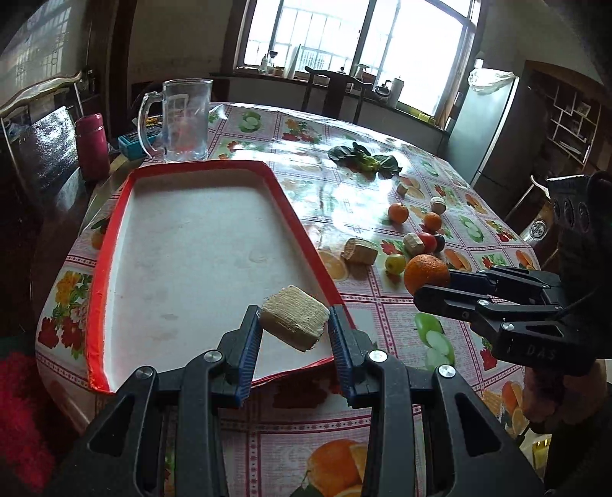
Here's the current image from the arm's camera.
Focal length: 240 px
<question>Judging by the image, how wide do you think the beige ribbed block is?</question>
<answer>Approx. 3.1 centimetres.</answer>
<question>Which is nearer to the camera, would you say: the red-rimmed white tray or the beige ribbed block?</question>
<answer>The beige ribbed block.</answer>
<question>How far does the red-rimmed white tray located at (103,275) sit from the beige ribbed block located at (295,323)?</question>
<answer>Approx. 18.3 centimetres.</answer>
